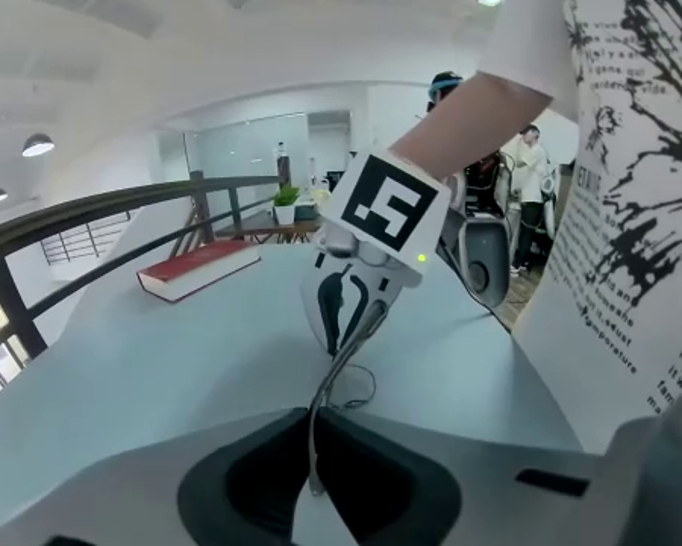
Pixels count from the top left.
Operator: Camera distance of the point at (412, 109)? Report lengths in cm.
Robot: 342.2 centimetres
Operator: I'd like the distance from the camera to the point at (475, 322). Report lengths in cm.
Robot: 34.0 centimetres
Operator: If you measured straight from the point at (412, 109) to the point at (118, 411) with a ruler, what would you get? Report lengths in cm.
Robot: 460.0 centimetres
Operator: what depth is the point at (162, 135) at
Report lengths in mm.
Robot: 3576 millimetres
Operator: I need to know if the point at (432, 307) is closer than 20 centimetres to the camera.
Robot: nope
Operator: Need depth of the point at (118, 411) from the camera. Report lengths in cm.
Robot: 15.7 centimetres
